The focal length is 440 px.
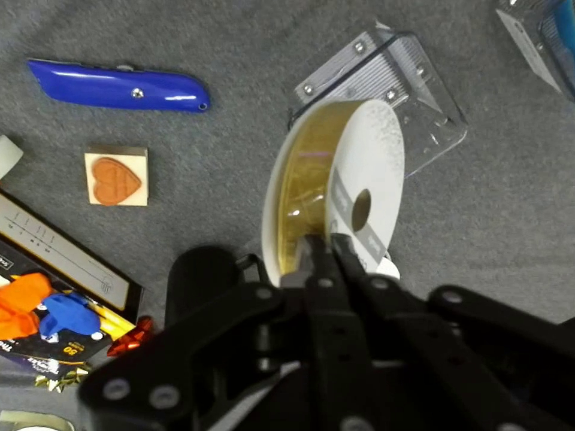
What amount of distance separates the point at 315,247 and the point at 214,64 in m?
0.26

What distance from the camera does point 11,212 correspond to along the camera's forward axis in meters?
0.39

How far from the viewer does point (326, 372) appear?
8.4cm

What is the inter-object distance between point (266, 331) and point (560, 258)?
0.57 meters

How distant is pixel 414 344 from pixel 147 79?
32.0 centimetres

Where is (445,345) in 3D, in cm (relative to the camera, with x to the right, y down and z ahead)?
(3.3, 2.7, 9.6)

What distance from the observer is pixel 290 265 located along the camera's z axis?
17.2 centimetres

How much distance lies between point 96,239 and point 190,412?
0.40m

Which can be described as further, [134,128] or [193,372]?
[134,128]

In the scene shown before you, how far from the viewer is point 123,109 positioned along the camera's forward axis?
14.24 inches

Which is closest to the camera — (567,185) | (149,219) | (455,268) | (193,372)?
(193,372)

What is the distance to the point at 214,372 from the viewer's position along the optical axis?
98mm

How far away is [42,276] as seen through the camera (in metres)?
0.39

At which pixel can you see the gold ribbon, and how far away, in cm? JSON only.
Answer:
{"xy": [307, 173], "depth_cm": 17.1}

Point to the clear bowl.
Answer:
[403,77]

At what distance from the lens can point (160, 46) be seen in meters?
0.35

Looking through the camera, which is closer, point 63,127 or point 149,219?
point 63,127

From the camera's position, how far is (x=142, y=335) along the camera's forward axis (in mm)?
492

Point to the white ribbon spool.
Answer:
(374, 173)

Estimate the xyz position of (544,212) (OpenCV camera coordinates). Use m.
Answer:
(0.287, -0.004, 0.522)
